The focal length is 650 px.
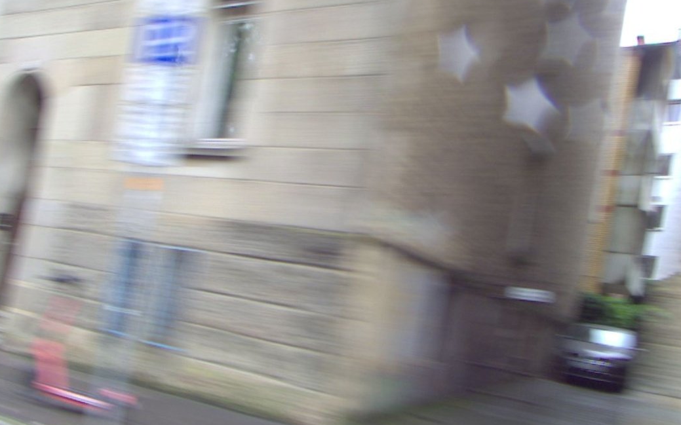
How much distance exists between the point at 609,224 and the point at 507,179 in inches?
598

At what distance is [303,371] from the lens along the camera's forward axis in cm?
660

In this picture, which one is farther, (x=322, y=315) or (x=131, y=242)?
(x=131, y=242)

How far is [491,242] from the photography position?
35.6ft

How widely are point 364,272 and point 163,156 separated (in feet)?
8.31

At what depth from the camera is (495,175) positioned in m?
10.6

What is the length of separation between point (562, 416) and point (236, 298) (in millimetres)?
6239

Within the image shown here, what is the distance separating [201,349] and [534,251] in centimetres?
838

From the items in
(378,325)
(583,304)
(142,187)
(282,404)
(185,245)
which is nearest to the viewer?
(282,404)

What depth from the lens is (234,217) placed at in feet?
24.7

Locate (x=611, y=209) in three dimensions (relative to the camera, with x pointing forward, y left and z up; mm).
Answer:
(24750, -10021, 67)

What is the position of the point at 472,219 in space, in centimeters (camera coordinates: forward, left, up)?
(991, -197, -12)

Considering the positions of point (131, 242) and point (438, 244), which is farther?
point (438, 244)

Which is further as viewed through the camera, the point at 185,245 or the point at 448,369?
the point at 448,369

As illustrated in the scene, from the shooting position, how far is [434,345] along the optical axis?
30.3ft

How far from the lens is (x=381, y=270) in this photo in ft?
23.7

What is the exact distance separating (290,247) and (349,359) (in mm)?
1323

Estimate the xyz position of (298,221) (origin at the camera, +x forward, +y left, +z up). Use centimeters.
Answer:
(708, 46, -10)

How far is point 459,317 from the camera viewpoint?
378 inches

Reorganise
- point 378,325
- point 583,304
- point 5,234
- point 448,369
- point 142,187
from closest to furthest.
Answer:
1. point 378,325
2. point 142,187
3. point 448,369
4. point 5,234
5. point 583,304

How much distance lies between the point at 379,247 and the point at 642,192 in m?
20.2

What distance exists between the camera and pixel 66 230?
8902 millimetres

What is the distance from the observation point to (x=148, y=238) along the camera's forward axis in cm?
813
